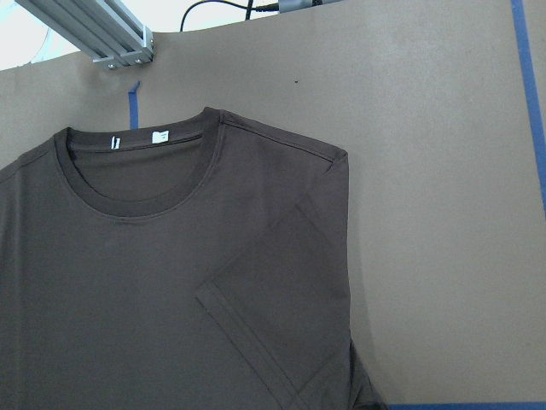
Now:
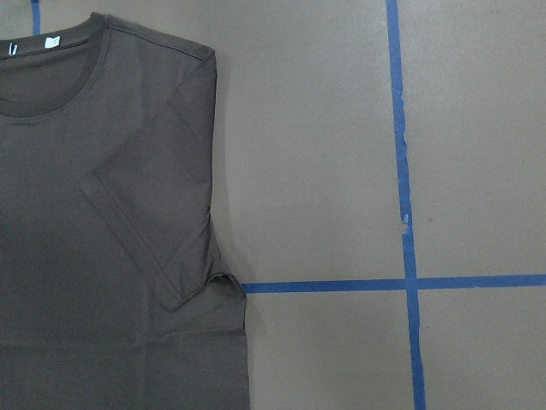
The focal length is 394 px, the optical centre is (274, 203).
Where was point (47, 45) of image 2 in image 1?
[154, 140]
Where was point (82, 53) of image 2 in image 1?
[194, 149]
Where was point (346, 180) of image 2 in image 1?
[499, 294]
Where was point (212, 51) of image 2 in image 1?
[344, 152]
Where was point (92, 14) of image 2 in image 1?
[205, 108]
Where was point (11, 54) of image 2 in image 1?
[114, 148]
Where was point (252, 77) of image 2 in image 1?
[387, 180]
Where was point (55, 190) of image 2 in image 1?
[166, 297]
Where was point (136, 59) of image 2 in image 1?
[256, 158]
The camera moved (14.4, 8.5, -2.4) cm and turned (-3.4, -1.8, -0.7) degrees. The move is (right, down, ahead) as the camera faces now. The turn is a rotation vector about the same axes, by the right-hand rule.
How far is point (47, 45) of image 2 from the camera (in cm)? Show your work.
Same point in image 1: (154, 140)
Lens distortion: small
With the camera's turn undone = (154, 140) rotated by (3.4, 1.8, 0.7) degrees = (167, 115)
Shift in x = 167 - 47 = 120 px
Pixels from centre = 167 - 274 = -107 px
Depth = (focal length * move right - pixels from centre * move ahead) / shift = (394 * 14.4 - (-107) * (-2.4)) / 120 = (5673.6 - 256.8) / 120 = 5416.8 / 120 = 45.1 cm
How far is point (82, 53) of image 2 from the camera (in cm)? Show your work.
Same point in image 1: (194, 149)
Lens distortion: small
With the camera's turn undone = (194, 149) rotated by (3.4, 1.8, 0.7) degrees = (207, 124)
Shift in x = 207 - 82 = 125 px
Pixels from centre = 207 - 274 = -67 px
Depth = (focal length * move right - pixels from centre * move ahead) / shift = (394 * 14.4 - (-67) * (-2.4)) / 125 = (5673.6 - 160.8) / 125 = 5512.8 / 125 = 44.1 cm
